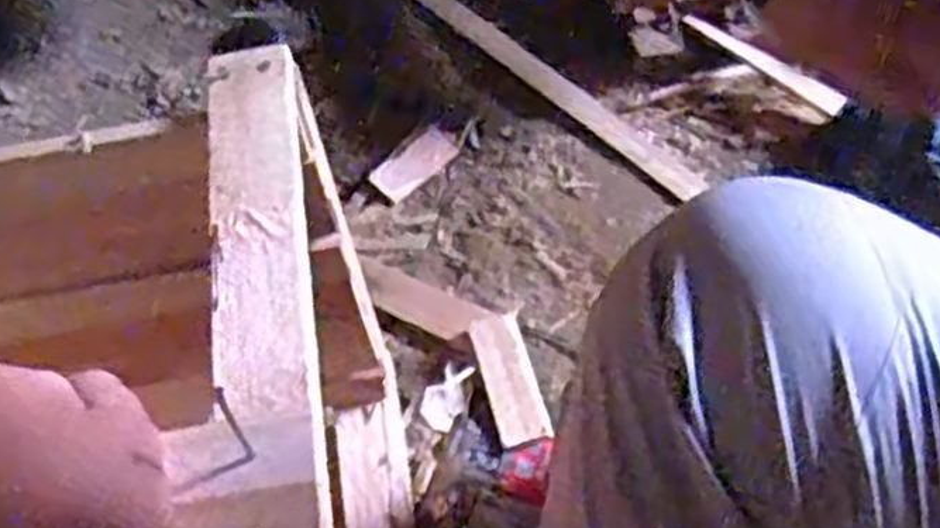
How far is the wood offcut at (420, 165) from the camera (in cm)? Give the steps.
Opposite edges: (383, 196), (453, 132)
Physical span ≈ 8.0 cm
Apparent span = sqrt((453 - 383)^2 + (196 - 132)^2) = 95 px
Focal length ≈ 1040 px
Distance from the camera = focal length * physical span / apparent span = 1040 * 8.0 / 95 = 87.6 cm
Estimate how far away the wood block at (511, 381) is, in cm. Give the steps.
Opposite edges: (489, 313), (527, 442)
Physical span ≈ 9.5 cm
Apparent span = sqrt((527 - 489)^2 + (442 - 313)^2) = 134 px
Distance from the camera = focal length * physical span / apparent span = 1040 * 9.5 / 134 = 73.7 cm
